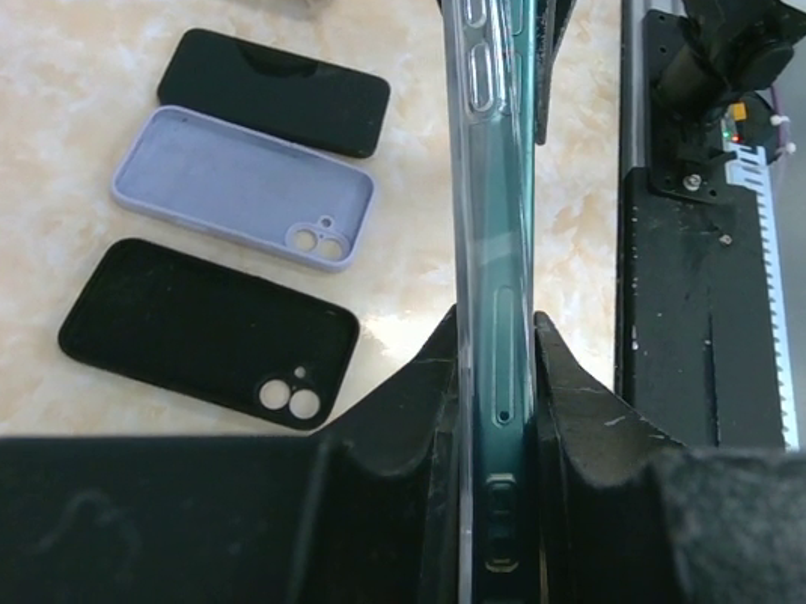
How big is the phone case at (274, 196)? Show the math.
True size ≈ 15.4 cm
Endpoints: (129, 149), (364, 226)
Size in the image = √((364 - 129)² + (226 - 149)²) = 247 px
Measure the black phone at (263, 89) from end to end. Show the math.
True size ≈ 14.7 cm
Endpoints: (169, 64), (381, 122)
Size in the image = √((381 - 169)² + (122 - 64)²) = 220 px
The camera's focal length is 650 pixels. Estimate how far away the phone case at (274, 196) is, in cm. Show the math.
Distance = focal length × true size / size in the image = 650 × 15.4 / 247 = 40.5 cm
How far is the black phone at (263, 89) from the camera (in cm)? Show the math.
Distance = focal length × true size / size in the image = 650 × 14.7 / 220 = 43.4 cm
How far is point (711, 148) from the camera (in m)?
0.54
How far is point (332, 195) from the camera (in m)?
0.43
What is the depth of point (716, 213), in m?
0.52
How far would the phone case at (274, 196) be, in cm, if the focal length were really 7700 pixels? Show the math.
Distance = focal length × true size / size in the image = 7700 × 15.4 / 247 = 480.1 cm
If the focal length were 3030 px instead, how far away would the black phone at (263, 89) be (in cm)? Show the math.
Distance = focal length × true size / size in the image = 3030 × 14.7 / 220 = 202.5 cm
